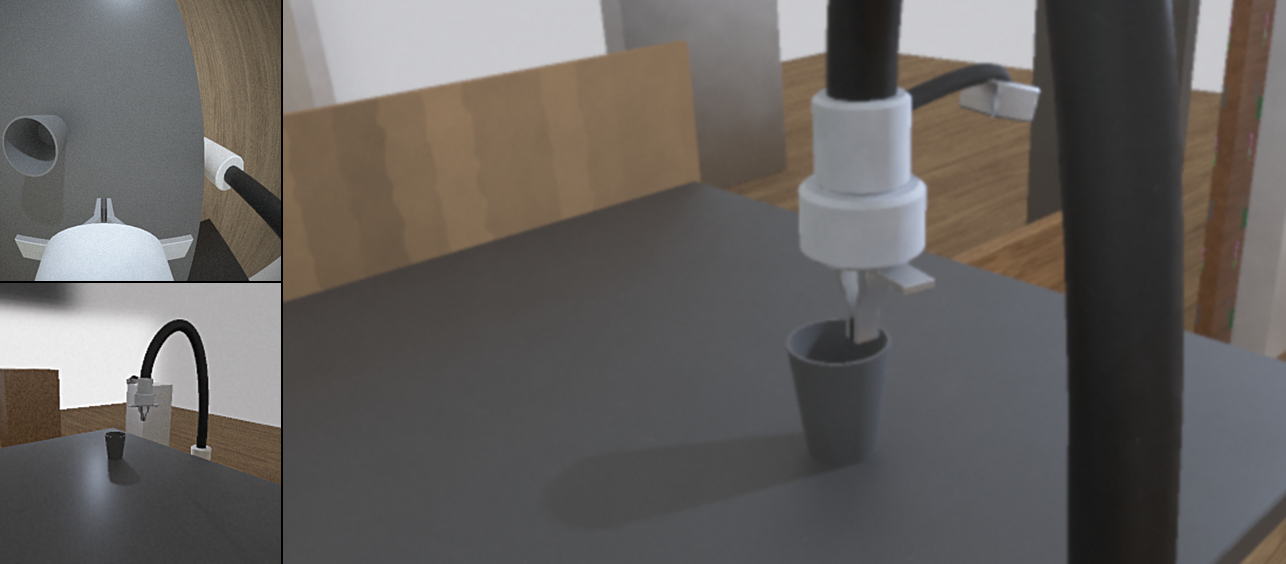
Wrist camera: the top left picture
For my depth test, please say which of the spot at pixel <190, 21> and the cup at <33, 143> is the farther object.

The spot at pixel <190, 21>.

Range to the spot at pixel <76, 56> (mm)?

248 millimetres.

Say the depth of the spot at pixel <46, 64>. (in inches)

9.5 inches.

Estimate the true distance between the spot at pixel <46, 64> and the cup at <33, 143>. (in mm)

145 millimetres.

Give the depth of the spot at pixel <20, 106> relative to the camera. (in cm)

25.0 centimetres.

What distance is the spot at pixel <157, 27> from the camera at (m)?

0.260 metres.

